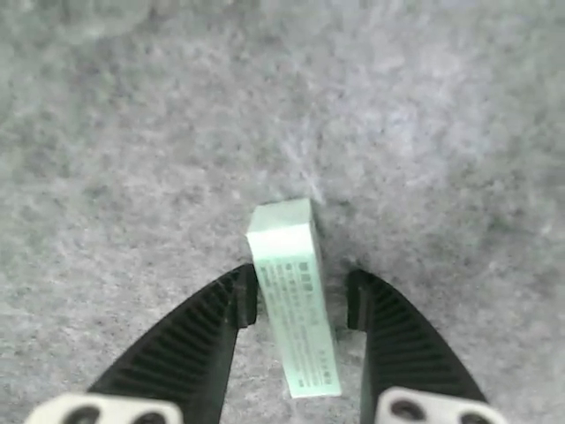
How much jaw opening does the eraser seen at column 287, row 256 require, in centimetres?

The eraser seen at column 287, row 256: about 1.8 cm.

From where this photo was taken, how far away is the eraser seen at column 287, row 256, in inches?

I'd estimate 4.7 in.

